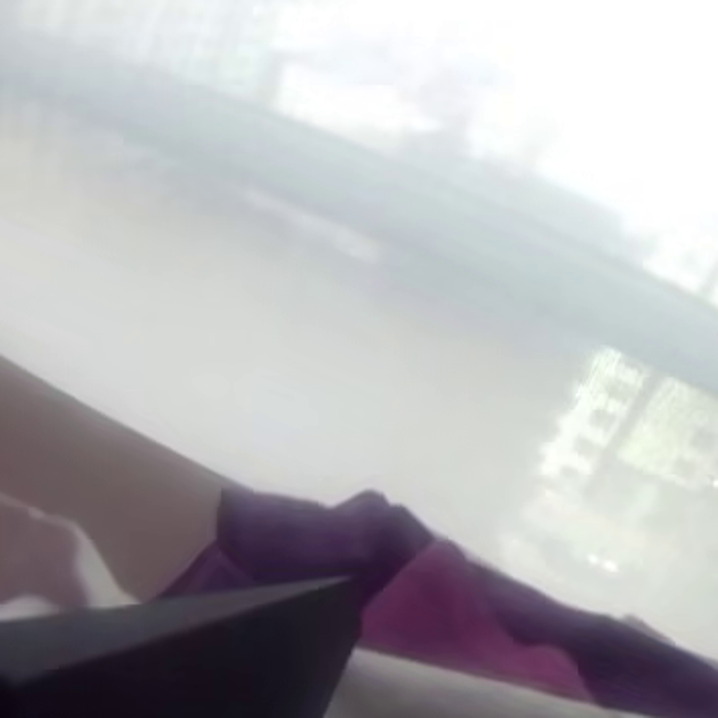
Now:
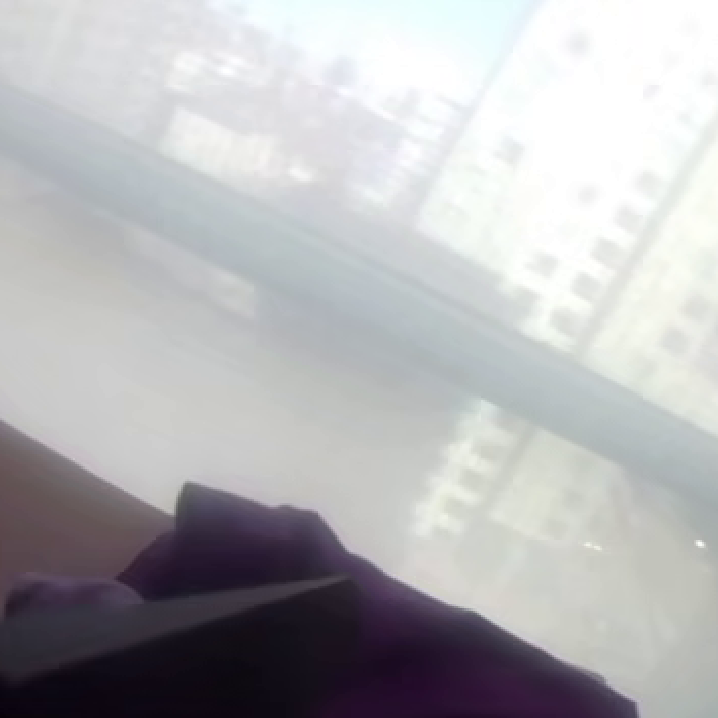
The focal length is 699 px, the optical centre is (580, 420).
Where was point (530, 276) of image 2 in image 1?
[654, 218]
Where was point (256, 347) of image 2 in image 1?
[361, 304]
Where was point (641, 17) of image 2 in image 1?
out of view
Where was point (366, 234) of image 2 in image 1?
[478, 173]
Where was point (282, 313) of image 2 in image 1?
[389, 265]
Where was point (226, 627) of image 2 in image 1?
on the gripper
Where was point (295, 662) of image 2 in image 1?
on the gripper
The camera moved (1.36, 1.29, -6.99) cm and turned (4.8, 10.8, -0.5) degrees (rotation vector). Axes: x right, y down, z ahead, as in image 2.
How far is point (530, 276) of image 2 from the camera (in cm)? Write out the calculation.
Same point in image 1: (654, 218)
Lens distortion: too large to triangulate
Estimated depth ≈ 60.0 cm
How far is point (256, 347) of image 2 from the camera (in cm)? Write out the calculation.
Same point in image 1: (361, 304)
Lens distortion: too large to triangulate
Estimated depth ≈ 59.3 cm
